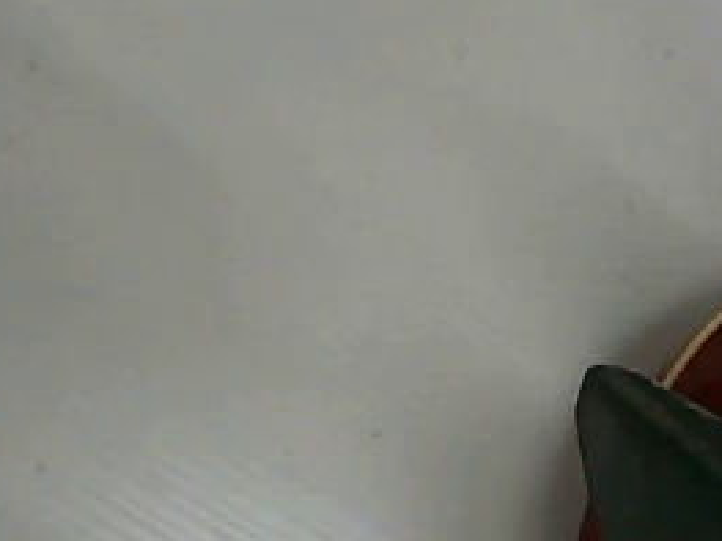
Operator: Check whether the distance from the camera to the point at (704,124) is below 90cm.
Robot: yes
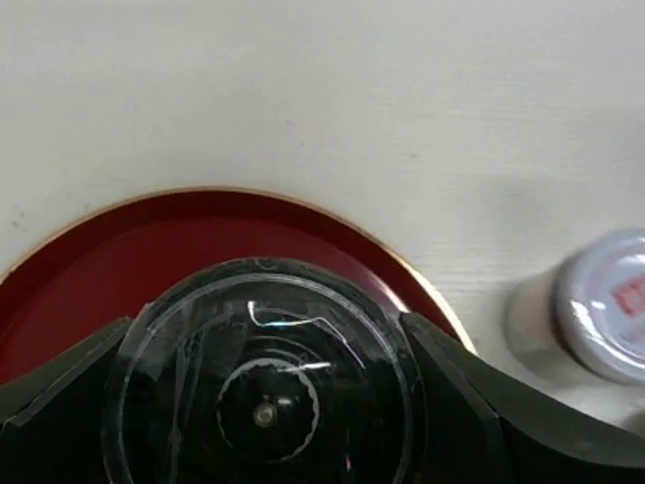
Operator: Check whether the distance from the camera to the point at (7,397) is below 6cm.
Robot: no
